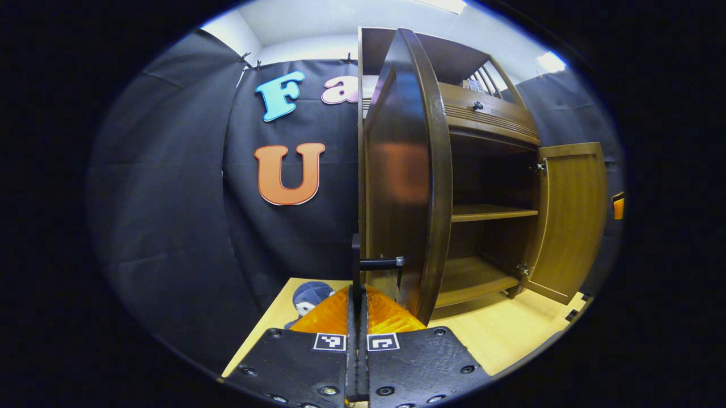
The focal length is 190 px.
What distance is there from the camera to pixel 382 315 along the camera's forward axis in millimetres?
86

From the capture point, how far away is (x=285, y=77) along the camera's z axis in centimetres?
63.0

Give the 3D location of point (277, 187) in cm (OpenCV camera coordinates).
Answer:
(-33.5, -9.0, 67.7)

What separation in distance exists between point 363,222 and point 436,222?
24.9 cm

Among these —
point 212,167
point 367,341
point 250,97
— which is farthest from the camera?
point 250,97

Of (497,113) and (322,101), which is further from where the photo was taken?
(322,101)

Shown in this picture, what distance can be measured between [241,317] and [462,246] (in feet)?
3.439

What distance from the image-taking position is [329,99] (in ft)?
2.247

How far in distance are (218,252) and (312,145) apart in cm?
62.5

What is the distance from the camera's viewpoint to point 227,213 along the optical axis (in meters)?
0.635

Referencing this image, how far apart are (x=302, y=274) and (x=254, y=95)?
100.9 centimetres

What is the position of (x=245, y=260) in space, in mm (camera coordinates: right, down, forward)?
(-516, 277, 668)

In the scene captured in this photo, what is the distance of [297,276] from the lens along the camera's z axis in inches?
28.22

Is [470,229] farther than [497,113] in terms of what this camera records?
Yes

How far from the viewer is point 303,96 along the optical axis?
0.672 m

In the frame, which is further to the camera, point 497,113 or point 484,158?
point 484,158

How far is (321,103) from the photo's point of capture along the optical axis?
685mm

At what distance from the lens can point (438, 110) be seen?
0.090 meters

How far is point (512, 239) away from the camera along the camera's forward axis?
0.454m

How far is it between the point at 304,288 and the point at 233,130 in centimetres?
80.4

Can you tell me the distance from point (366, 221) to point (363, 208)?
28 millimetres

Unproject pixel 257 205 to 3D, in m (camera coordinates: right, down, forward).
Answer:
(-0.428, -0.007, 0.668)

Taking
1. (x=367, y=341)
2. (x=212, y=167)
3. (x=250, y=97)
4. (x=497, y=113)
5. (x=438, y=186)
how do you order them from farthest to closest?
1. (x=250, y=97)
2. (x=212, y=167)
3. (x=497, y=113)
4. (x=438, y=186)
5. (x=367, y=341)
